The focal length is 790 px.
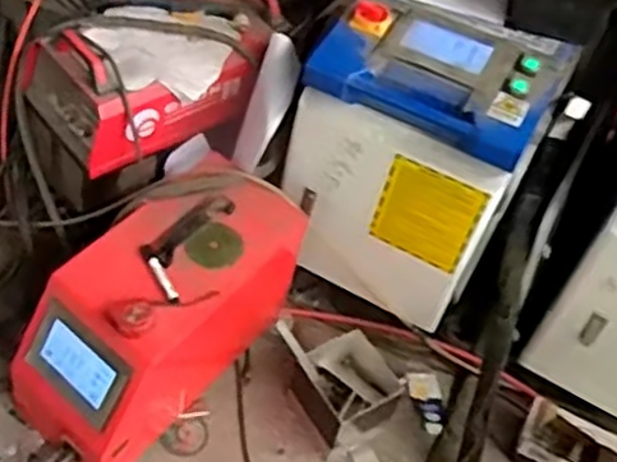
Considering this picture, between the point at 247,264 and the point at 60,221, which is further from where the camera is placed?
the point at 60,221

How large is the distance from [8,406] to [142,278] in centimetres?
43.9

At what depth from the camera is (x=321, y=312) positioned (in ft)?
6.322

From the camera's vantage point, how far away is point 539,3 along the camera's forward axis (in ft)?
5.025

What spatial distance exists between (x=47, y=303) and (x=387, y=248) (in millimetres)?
700

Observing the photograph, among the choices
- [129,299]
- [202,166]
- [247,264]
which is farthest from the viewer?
[202,166]

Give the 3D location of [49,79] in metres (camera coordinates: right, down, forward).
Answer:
(-0.558, -0.324, 1.632)

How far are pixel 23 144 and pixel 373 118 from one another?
2.774ft

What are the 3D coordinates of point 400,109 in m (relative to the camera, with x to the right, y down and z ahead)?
(0.168, -0.229, 1.499)

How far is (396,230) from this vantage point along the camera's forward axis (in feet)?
5.394

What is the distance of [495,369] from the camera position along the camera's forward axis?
65.23 inches

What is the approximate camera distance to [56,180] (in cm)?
175.3

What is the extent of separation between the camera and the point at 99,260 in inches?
56.59

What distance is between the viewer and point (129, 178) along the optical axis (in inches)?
66.75

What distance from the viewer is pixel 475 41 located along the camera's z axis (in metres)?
1.548

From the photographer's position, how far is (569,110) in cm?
164.4

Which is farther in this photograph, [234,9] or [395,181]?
[234,9]

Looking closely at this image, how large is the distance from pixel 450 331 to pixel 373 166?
0.578m

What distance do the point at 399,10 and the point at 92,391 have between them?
3.026 feet

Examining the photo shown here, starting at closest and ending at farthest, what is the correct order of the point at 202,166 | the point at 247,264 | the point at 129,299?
the point at 129,299
the point at 247,264
the point at 202,166

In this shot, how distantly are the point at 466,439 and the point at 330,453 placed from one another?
10.49 inches

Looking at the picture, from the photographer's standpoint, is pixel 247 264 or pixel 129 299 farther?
pixel 247 264

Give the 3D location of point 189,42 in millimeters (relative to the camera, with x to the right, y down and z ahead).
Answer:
(-260, -414, 1699)
